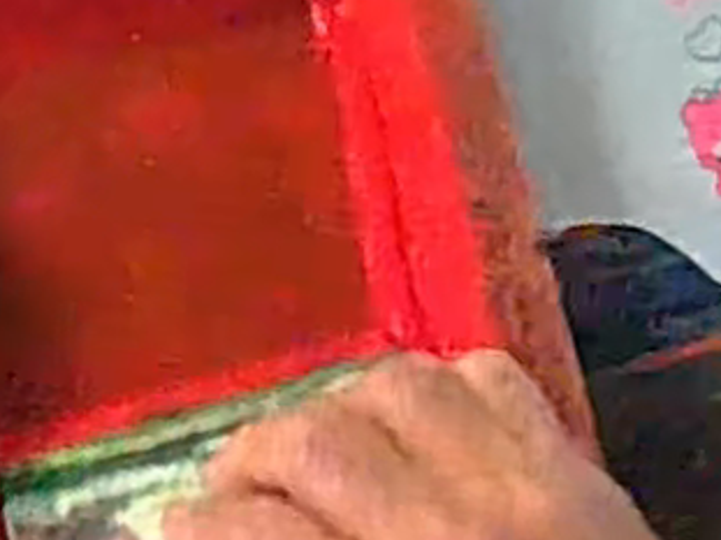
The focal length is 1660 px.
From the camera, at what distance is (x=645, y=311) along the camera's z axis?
54.1 cm

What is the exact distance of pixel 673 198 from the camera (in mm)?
544

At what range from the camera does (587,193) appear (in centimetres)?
53.7

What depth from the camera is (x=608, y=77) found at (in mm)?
541

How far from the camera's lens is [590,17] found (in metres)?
0.540

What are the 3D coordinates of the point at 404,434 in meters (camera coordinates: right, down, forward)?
(0.011, 0.040, 0.406)

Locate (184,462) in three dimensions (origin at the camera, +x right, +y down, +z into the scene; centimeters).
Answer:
(-5.0, 5.4, 46.5)

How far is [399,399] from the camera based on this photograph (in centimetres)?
41.7

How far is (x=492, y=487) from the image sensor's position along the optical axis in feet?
1.286

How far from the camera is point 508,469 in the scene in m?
0.400

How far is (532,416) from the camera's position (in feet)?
1.379

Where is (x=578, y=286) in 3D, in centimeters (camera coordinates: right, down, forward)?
(6.9, 0.5, 53.6)
